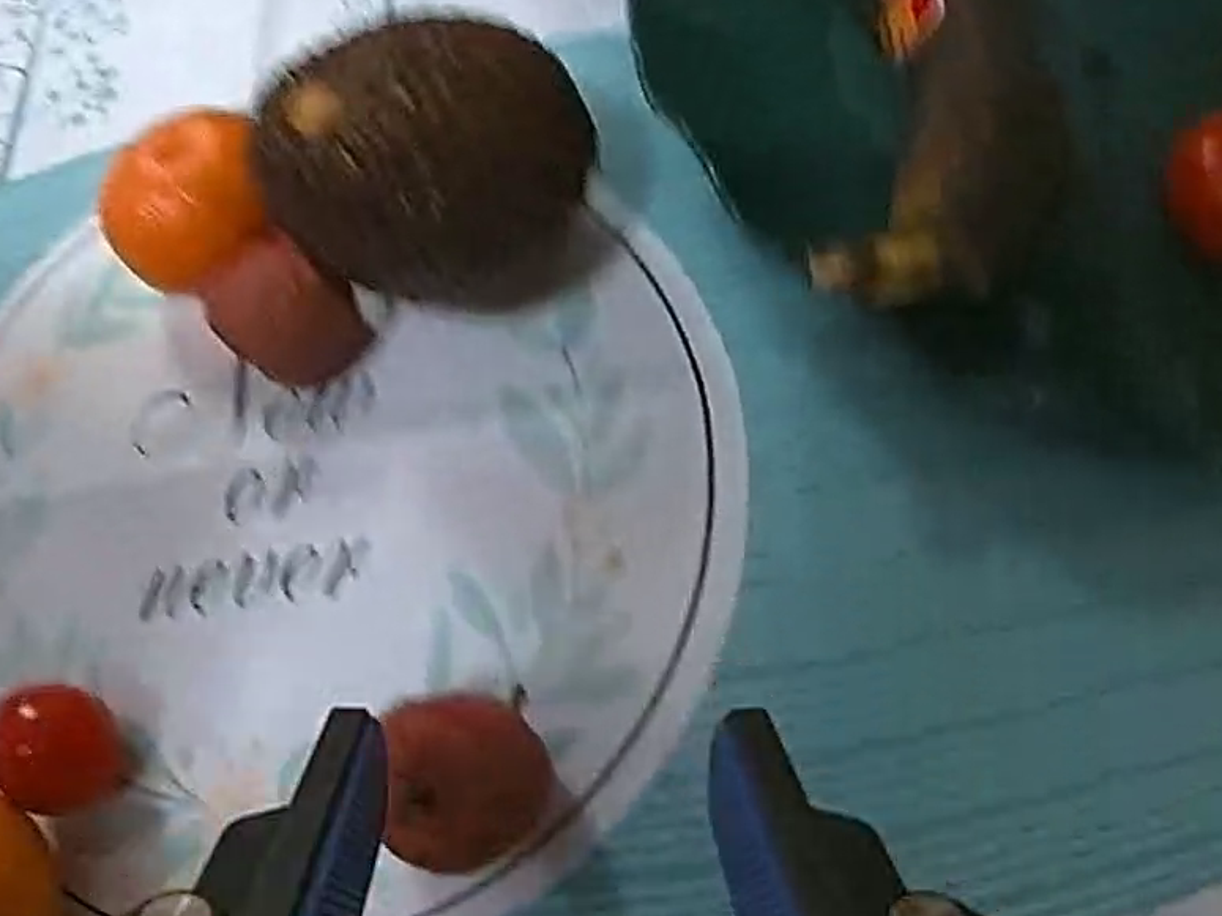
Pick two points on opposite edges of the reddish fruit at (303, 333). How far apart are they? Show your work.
True size ≈ 3.2 cm
Edge pixels: (232, 262), (343, 373)
Apparent size = √((343 - 232)² + (373 - 262)²) = 157 px
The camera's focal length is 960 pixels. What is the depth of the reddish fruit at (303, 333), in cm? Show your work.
Depth = focal length · true size / apparent size = 960 · 3.2 / 157 = 19.6 cm
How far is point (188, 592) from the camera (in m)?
0.188
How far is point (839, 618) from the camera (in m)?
0.169
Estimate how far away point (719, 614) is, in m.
0.173
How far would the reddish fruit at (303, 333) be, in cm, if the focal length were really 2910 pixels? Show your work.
Depth = focal length · true size / apparent size = 2910 · 3.2 / 157 = 59.3 cm
